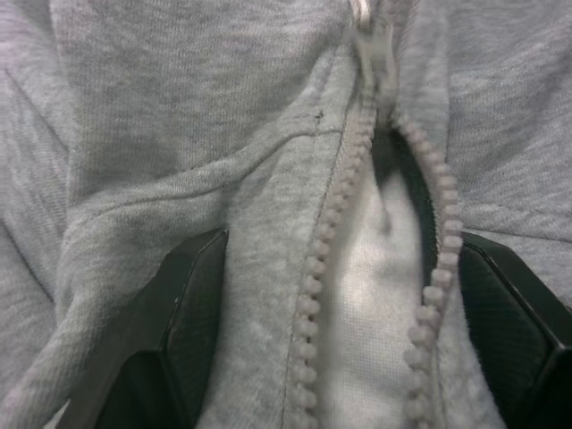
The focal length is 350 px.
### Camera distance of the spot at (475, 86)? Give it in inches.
4.0 in.

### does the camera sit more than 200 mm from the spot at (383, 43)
No.

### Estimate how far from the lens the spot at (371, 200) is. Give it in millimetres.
81 mm.

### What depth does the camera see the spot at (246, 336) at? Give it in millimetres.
76 mm.

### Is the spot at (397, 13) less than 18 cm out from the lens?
Yes.

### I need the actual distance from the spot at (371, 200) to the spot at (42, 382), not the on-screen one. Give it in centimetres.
7.5 cm.

